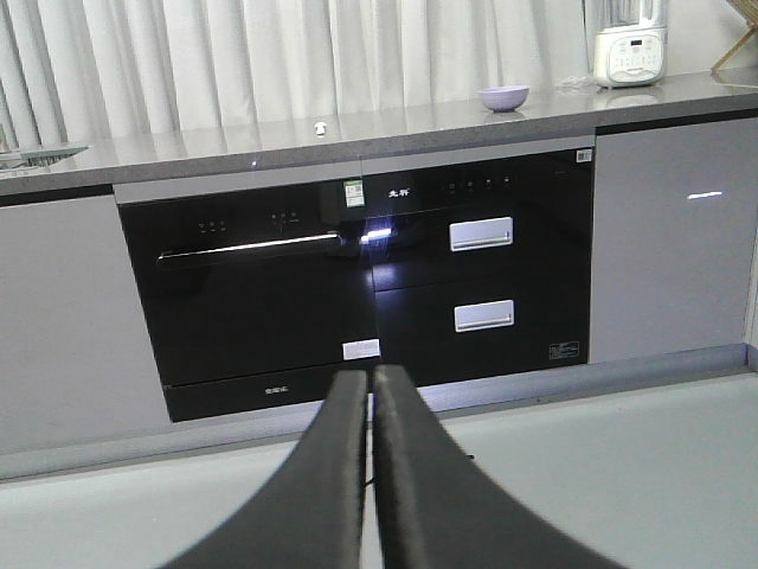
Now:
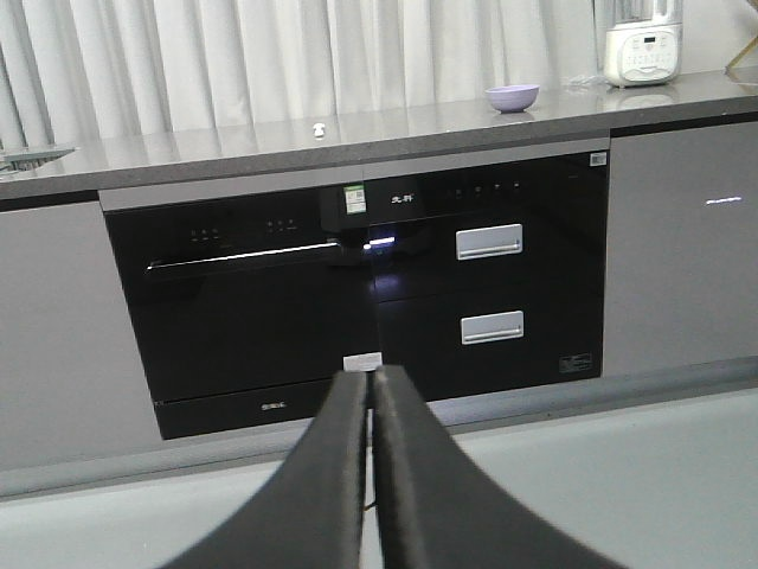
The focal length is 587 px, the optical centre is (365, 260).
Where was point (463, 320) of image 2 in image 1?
[456, 309]
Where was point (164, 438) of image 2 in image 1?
[172, 420]
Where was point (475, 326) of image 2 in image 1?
[468, 314]
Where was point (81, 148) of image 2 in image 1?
[93, 146]
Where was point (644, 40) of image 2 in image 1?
[631, 43]
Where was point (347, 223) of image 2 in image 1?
[346, 216]
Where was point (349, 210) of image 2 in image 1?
[349, 203]
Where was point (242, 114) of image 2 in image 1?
[247, 114]
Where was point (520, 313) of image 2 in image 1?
[510, 302]
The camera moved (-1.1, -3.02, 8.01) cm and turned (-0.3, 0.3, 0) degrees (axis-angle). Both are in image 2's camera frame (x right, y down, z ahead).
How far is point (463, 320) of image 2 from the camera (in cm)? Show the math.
In image 1: (456, 309)
Lens distortion: small
Corrected for the turn = (456, 309) rotated by (0.3, -0.3, 0) degrees = (453, 306)
Disparity in y = 306 - 320 = -14 px
Pixels from centre = 306 - 260 = 46 px
Depth = (focal length * move down - pixels from centre * move ahead) / disparity = (587 * (-3.02) - 46 * 8.01) / (-14) = (-1772.74 - 368.46) / (-14) = -2141.2 / (-14) = 152.9 cm
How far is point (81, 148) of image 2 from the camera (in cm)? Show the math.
In image 1: (93, 146)
Lens distortion: small
Corrected for the turn = (93, 146) rotated by (0.3, -0.3, 0) degrees = (89, 143)
Disparity in x = 89 - 81 = 8 px, too small to triangulate
Depth ≈ 167.8 cm
